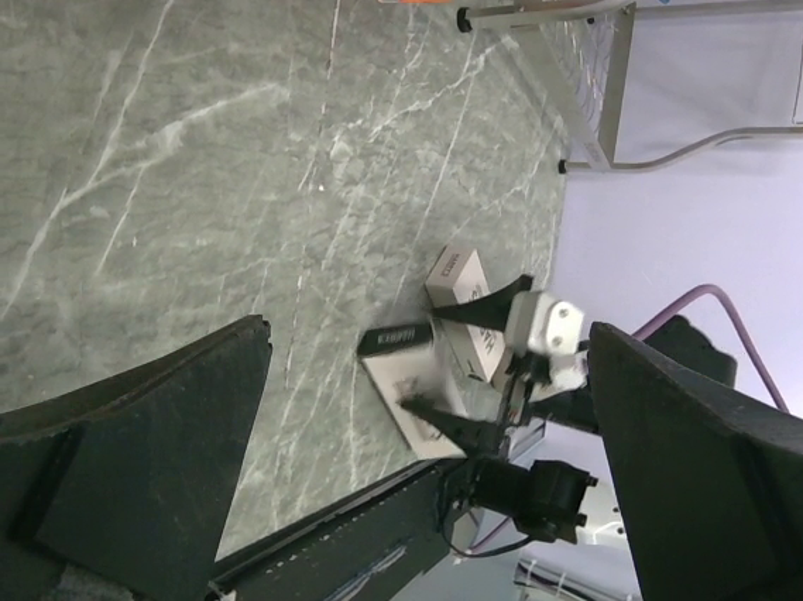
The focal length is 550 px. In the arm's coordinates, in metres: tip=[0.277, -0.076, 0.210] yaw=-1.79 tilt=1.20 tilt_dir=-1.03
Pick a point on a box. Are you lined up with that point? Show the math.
Box: pixel (400, 360)
Spot straight below the gripper: (41, 264)
Offset right in the picture ≈ 0.255 m
Offset up in the picture ≈ -0.122 m
Picture right, in the arm's axes = (cos(yaw), sin(yaw)) = (cos(-1.79), sin(-1.79)) = (-0.217, -0.976)
Picture up, in the arm's axes = (-sin(yaw), cos(yaw)) = (0.976, -0.217)
Move = offset right × picture right + offset up × picture up = 0.255 × (-0.217, -0.976) + (-0.122) × (0.976, -0.217) = (-0.174, -0.222) m
Target = tip + move = (0.277, -0.076) + (-0.174, -0.222) = (0.103, -0.298) m
Length of the move = √((-0.174)² + (-0.222)²) = 0.282 m
Lined up (within 0.02 m)? 0.282 ≥ 0.02, so no
